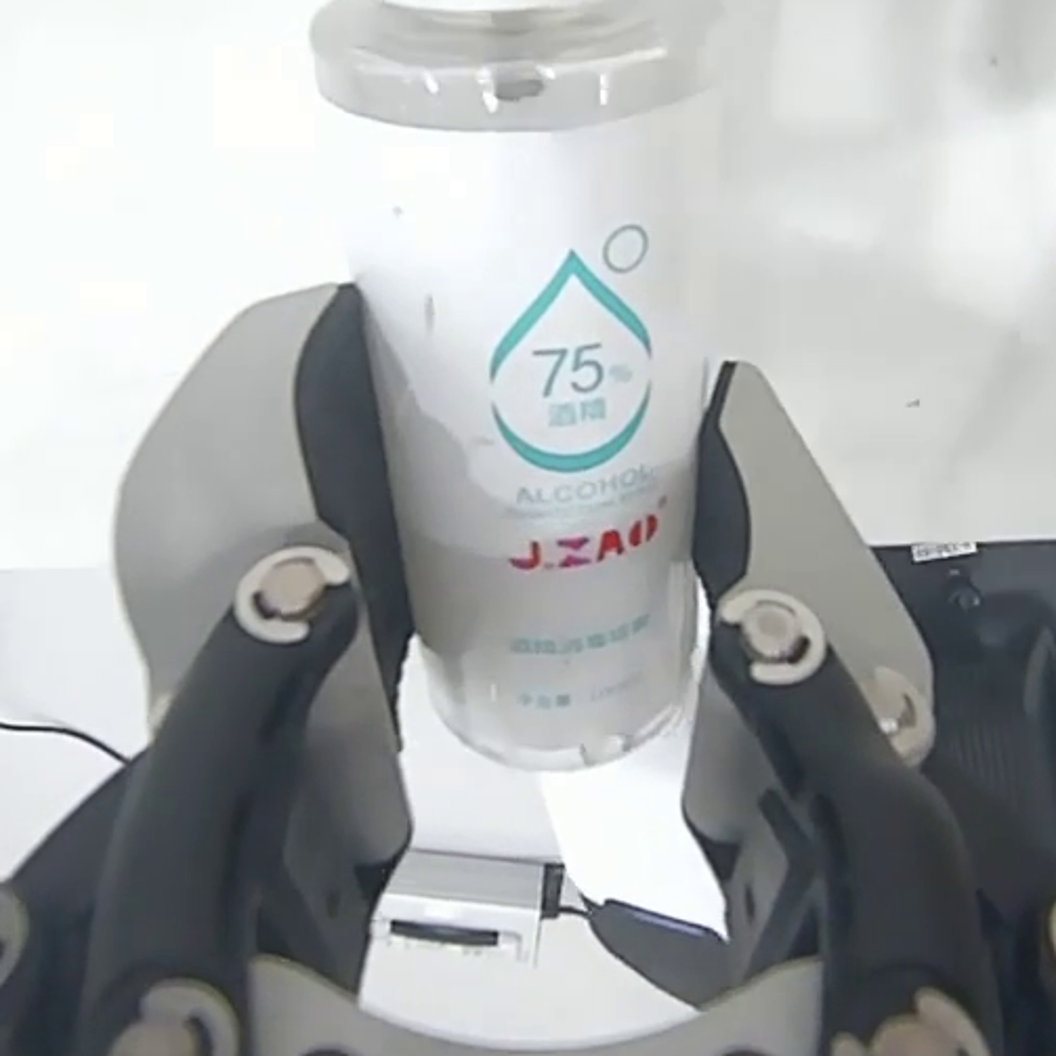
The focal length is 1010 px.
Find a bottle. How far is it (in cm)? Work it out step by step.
Pixel: (513, 61)
Opposite edges: (313, 28), (708, 28)
Apparent size = 708 − 313 = 395 px
Real size ≈ 3.7 cm
Depth = focal length × real size ÷ apparent size = 1010 × 3.7 ÷ 395 = 9.5 cm
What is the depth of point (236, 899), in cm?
6.9
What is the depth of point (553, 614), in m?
0.117
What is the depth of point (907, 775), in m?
0.078
